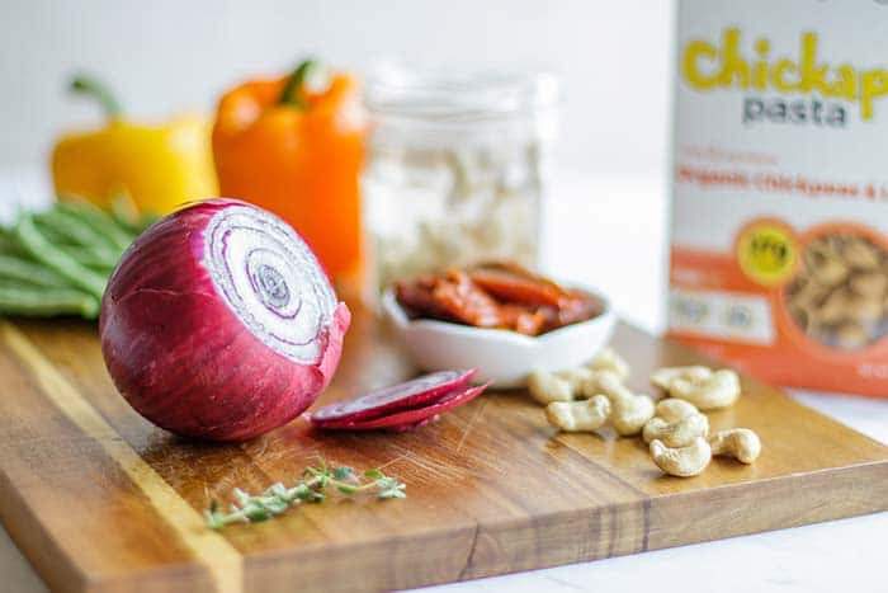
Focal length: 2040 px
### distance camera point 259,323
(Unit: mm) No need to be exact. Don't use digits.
Seven hundred six millimetres

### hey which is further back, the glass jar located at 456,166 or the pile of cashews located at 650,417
The glass jar

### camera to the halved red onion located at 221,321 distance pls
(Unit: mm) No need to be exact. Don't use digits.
Six hundred ninety-six millimetres

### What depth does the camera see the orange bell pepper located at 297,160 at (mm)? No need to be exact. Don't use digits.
Nine hundred eighty-five millimetres

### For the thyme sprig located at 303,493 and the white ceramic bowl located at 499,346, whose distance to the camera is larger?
The white ceramic bowl

